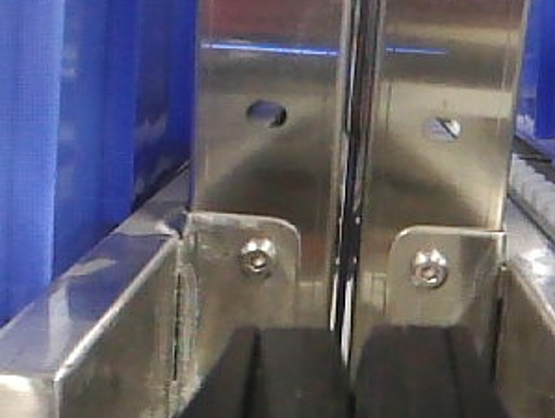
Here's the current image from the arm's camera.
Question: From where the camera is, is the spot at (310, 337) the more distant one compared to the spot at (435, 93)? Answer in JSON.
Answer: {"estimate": false}

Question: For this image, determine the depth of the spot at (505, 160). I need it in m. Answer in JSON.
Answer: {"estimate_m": 0.294}

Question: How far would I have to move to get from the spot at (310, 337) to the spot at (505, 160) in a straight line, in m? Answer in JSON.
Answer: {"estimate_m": 0.202}

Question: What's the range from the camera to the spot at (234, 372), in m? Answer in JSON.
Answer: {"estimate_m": 0.100}

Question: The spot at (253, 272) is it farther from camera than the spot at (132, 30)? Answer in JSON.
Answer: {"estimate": false}

